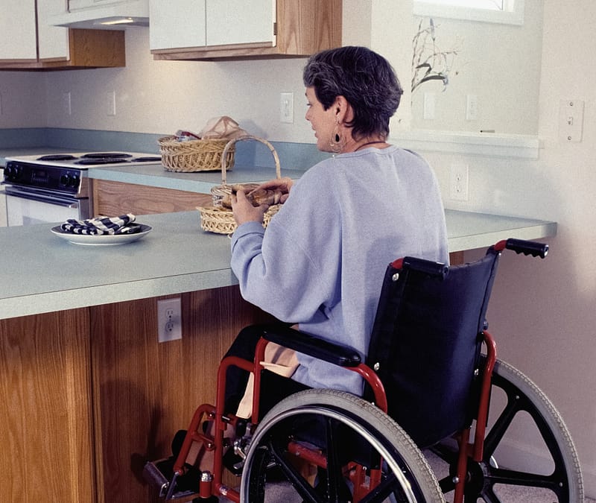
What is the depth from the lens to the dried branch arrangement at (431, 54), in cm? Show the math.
Edges: (422, 18), (420, 86)
Real span across the line of sight ~ 31.2 cm
Apparent span = sqrt((422 - 420)**2 + (86 - 18)**2) = 68 px
Focal length ~ 780 px
Distance from the camera = focal length * real span / apparent span = 780 * 31.2 / 68 = 357.9 cm
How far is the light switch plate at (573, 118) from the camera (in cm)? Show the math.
Edges: (573, 99), (570, 142)
Real span across the line of sight ~ 12.3 cm
Apparent span = sqrt((573 - 570)**2 + (142 - 99)**2) = 43 px
Distance from the camera = focal length * real span / apparent span = 780 * 12.3 / 43 = 223.1 cm
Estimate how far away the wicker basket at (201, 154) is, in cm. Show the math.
Edges: (160, 153), (234, 156)
Real span across the line of sight ~ 30.6 cm
Apparent span = sqrt((234 - 160)**2 + (156 - 153)**2) = 74 px
Distance from the camera = focal length * real span / apparent span = 780 * 30.6 / 74 = 322.5 cm
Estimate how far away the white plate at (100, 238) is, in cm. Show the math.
Edges: (51, 232), (151, 230)
Real span across the line of sight ~ 22.8 cm
Apparent span = sqrt((151 - 51)**2 + (232 - 230)**2) = 100 px
Distance from the camera = focal length * real span / apparent span = 780 * 22.8 / 100 = 177.8 cm
